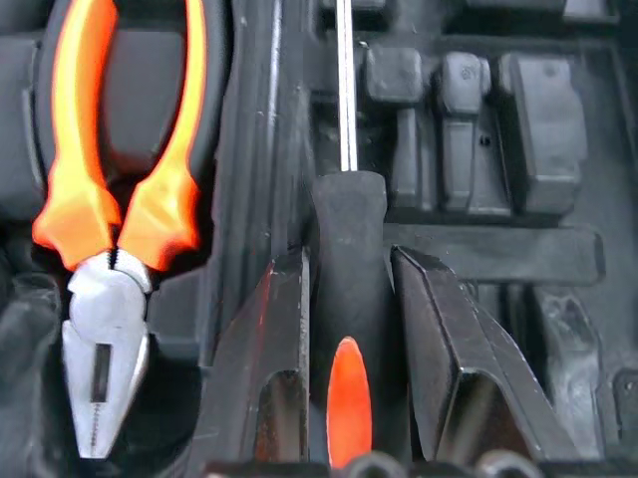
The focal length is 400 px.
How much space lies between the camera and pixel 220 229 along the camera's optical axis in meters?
0.100

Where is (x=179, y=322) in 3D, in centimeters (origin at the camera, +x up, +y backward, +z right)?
(-2.0, -9.7, -3.4)

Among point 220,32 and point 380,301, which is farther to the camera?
point 220,32

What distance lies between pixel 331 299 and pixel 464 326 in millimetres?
29

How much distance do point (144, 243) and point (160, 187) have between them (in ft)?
0.049

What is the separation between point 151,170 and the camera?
0.109 m

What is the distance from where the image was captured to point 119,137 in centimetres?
10.9

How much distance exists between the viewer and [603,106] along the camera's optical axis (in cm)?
12.2

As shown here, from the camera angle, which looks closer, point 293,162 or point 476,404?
point 476,404

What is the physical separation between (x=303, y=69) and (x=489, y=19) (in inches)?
2.42

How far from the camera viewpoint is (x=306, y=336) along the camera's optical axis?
0.064m

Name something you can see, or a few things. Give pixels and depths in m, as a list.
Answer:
- orange-and-black screwdriver (348, 330): 0.082 m

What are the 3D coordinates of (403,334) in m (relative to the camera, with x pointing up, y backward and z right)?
(-0.020, -0.085, 0.018)

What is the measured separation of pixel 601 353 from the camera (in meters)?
0.106

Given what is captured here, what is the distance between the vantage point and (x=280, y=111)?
0.359 feet

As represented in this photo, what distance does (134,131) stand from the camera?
0.109m

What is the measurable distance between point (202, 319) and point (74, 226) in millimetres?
41

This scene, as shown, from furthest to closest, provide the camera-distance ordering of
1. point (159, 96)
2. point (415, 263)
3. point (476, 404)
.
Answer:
point (159, 96) > point (415, 263) > point (476, 404)
